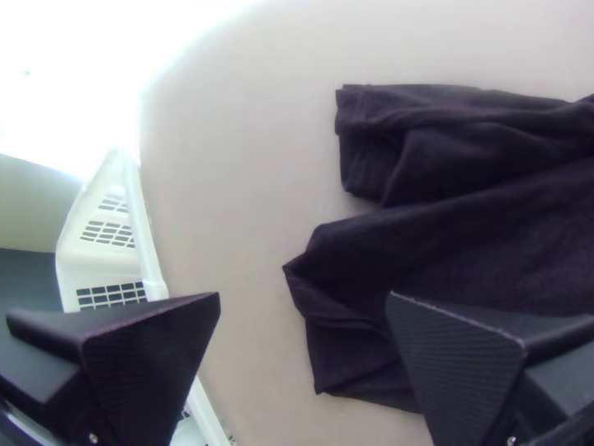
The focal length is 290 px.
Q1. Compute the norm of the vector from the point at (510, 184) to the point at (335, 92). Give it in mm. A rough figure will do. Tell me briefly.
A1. Approximately 159 mm.

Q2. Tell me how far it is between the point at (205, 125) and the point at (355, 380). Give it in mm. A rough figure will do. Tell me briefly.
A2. It's about 295 mm.

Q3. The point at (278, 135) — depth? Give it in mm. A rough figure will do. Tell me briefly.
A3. The depth is 259 mm.

